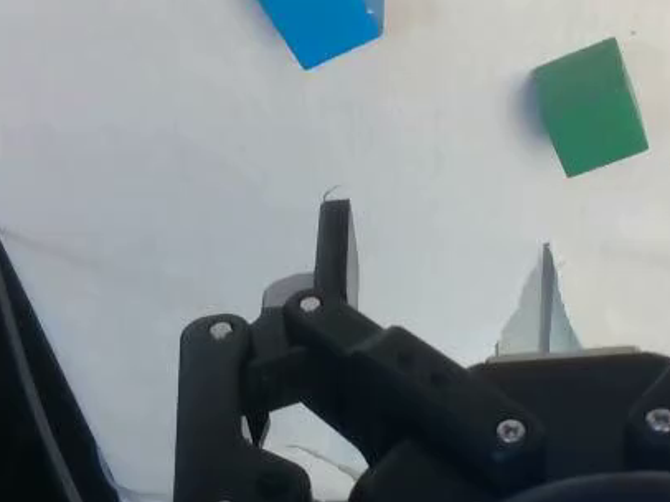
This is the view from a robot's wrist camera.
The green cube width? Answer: Approximately 0.050 metres.
